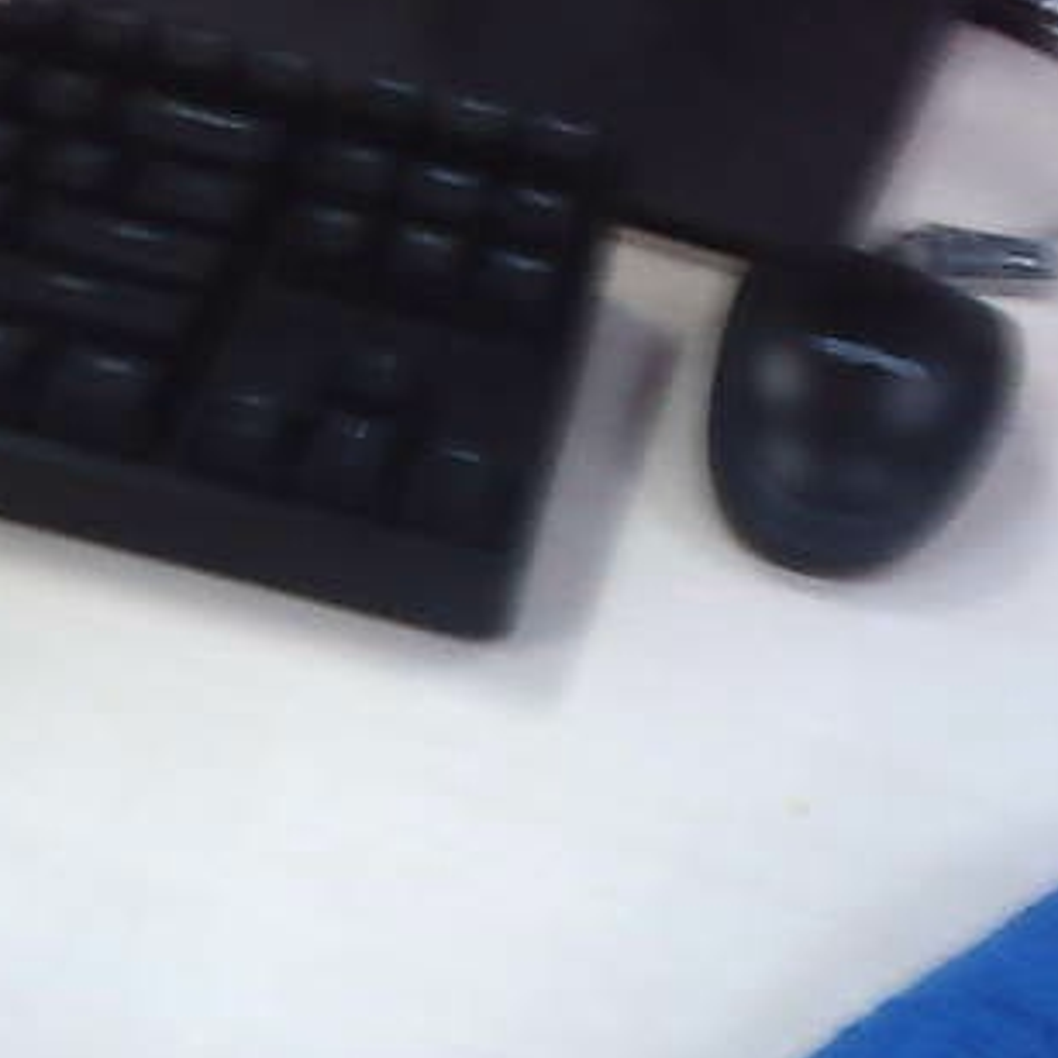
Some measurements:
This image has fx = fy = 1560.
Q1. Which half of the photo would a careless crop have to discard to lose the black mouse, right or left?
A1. Right

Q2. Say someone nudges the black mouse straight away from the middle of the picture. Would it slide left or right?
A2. Right

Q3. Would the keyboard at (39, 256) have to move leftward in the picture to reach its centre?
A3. No

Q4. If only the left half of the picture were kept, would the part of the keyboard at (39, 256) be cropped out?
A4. No

